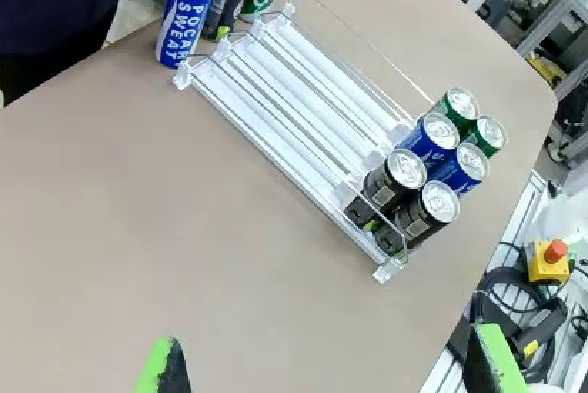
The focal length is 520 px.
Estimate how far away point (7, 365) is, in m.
0.44
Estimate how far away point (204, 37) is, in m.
0.72
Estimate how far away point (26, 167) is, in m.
0.53
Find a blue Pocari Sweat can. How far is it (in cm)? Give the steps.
Pixel: (433, 140)
Opposite edges: (415, 127), (450, 155)
Apparent size = sqrt((450 - 415)**2 + (155 - 127)**2) = 45 px
Physical size ~ 5.3 cm
Distance from the camera = focal length * physical size / apparent size = 520 * 5.3 / 45 = 61.2 cm
